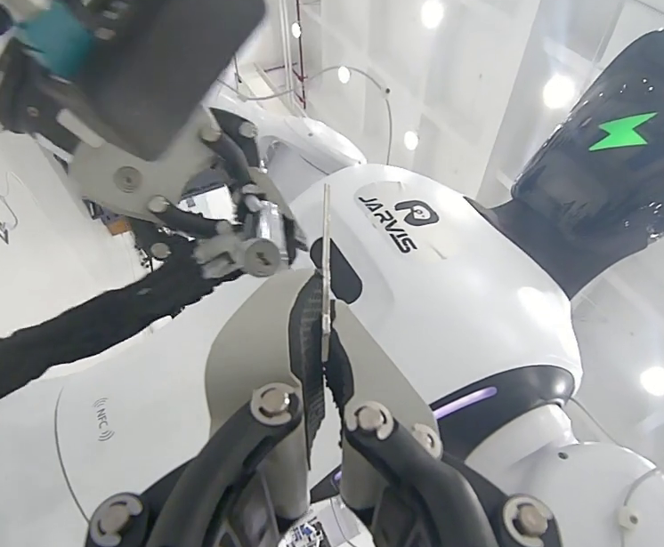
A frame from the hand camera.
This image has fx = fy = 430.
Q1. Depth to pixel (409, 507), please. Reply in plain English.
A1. Approximately 0.070 meters.

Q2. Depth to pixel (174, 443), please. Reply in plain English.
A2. Approximately 0.317 meters.

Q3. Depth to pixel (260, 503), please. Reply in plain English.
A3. Approximately 0.077 meters.

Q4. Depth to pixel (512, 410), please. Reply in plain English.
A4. Approximately 0.309 meters.

